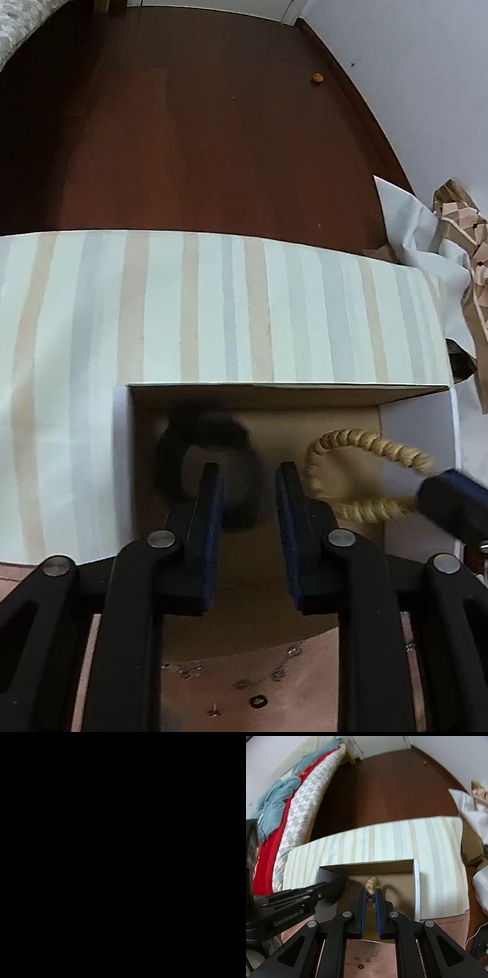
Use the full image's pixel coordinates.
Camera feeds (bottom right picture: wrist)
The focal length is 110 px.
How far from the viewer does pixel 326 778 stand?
679mm

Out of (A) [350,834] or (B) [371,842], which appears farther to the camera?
(A) [350,834]

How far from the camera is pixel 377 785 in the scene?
3.324 ft

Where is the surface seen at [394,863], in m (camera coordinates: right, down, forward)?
(0.040, 0.009, 0.167)

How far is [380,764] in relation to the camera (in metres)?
1.194

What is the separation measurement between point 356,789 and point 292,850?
1016mm

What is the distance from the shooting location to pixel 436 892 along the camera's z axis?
17.6 cm

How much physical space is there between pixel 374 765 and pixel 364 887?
1669 mm

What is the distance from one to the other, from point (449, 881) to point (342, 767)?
7.571 feet

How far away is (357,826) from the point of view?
895mm

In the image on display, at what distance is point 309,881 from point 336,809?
0.977 meters

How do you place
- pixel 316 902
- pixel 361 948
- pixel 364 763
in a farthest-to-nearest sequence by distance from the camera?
pixel 364 763 → pixel 361 948 → pixel 316 902

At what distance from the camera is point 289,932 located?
0.881 ft

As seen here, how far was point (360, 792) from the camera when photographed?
1065mm

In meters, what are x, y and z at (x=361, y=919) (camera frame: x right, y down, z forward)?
(-0.004, 0.043, 0.072)

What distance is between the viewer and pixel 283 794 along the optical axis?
0.509 meters

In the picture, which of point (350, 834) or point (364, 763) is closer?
point (350, 834)
